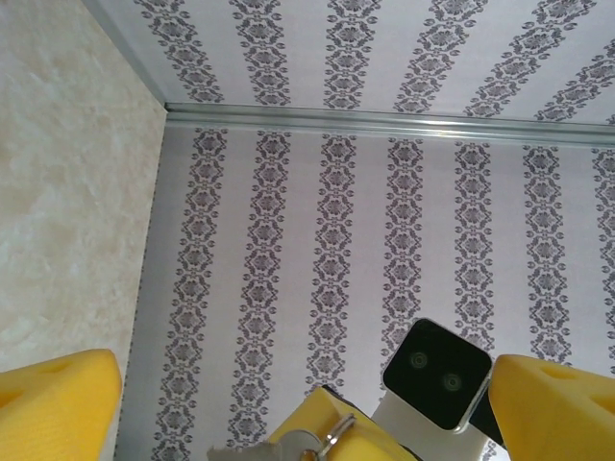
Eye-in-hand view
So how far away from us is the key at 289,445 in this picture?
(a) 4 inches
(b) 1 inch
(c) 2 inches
a
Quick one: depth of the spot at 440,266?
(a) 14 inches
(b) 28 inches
b
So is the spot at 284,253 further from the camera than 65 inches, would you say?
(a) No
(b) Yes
a
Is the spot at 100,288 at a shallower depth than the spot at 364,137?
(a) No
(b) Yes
b
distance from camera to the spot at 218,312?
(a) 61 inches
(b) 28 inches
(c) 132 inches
b
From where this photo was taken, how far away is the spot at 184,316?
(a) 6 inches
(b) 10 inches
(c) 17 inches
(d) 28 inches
d
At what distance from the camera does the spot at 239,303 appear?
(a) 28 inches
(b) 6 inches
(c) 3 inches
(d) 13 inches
a
